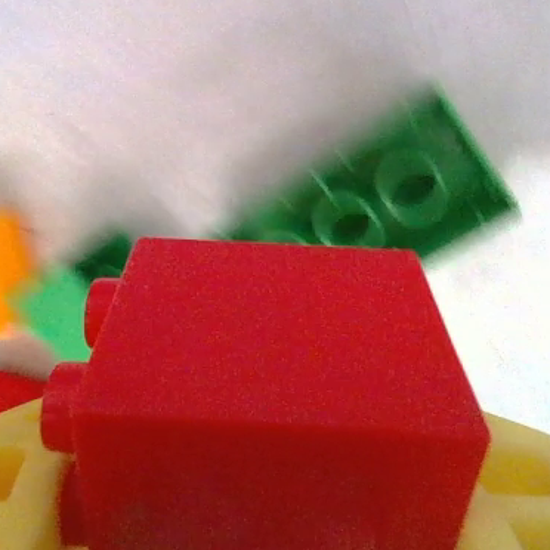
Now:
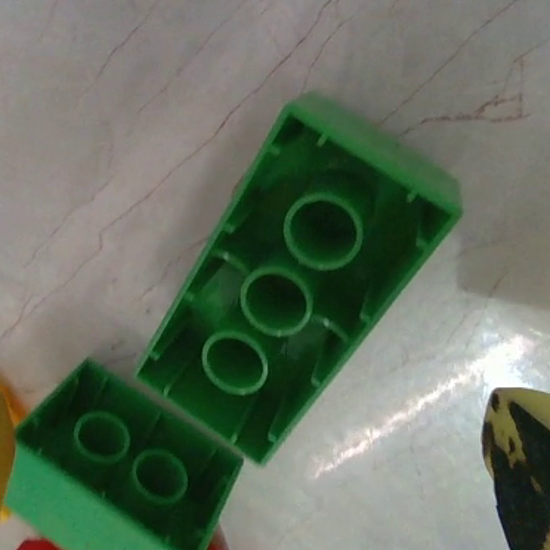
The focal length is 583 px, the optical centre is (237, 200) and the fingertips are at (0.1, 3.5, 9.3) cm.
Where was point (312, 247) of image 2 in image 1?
[394, 192]
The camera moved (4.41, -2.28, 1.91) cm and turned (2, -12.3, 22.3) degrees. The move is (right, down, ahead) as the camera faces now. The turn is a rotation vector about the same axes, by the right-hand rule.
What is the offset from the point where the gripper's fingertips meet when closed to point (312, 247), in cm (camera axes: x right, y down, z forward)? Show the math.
In image 1: (394, 192)
Lens distortion: small
Without the rotation = (394, 192) rotated by (-2, 12.3, -22.3) degrees = (523, 123)
Disparity in x = 523 − 312 = 211 px
Pixels from centre = 523 − 237 = 286 px
Depth = (focal length × move right − pixels from centre × move ahead) / disparity = (583 × 4.41 − 286 × 1.91) / 211 = (2571.03 − 546.26) / 211 = 2024.77 / 211 = 9.6 cm
Right of the camera = (x − centre x) × depth / focal length = (312 − 237) × 9.6 / 583 = 1.2 cm
Down from the camera = (y − centre y) × depth / focal length = (247 − 200) × 9.6 / 583 = 0.8 cm
Offset = (right, down, depth) − fingertips = (1.2, 0.8, 9.6) − (0.1, 3.5, 9.3) = (1.1, -2.7, 0.3) cm
Would closing now pinch that exact spot? no
